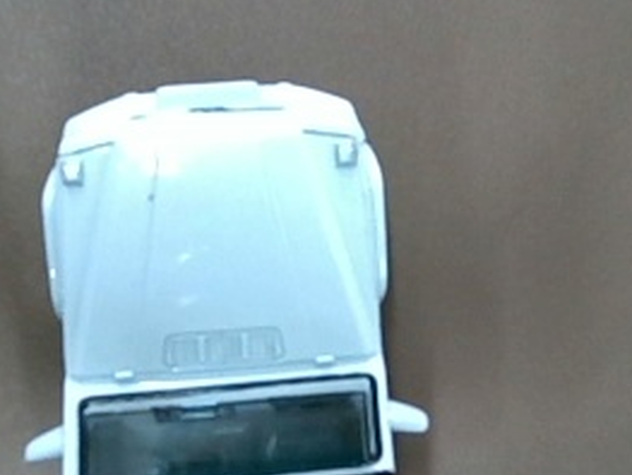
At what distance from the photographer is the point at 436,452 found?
6.82 inches

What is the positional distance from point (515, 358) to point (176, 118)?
0.261 ft

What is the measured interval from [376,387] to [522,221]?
5.2cm

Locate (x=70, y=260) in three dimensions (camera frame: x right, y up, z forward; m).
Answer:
(-0.034, -0.003, 0.130)

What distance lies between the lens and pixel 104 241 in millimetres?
129

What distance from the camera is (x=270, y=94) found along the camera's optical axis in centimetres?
13.9

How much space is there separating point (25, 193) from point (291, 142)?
53 millimetres

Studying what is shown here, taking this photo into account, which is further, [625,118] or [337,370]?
[625,118]

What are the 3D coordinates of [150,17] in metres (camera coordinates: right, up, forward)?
(-0.028, 0.037, 0.155)

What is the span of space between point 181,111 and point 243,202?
16mm

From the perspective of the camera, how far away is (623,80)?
165 millimetres

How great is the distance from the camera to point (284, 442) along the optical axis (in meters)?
0.13

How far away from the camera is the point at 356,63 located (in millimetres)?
160

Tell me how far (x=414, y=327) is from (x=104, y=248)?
63 mm

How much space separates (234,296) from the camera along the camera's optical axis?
131 mm

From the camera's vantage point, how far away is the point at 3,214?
15.8 centimetres

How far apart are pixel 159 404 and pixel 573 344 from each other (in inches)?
3.25

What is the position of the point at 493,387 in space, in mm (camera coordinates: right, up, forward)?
(33, -28, 172)

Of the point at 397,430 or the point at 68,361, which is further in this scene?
the point at 397,430

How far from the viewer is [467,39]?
0.16 m

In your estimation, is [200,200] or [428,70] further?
[428,70]
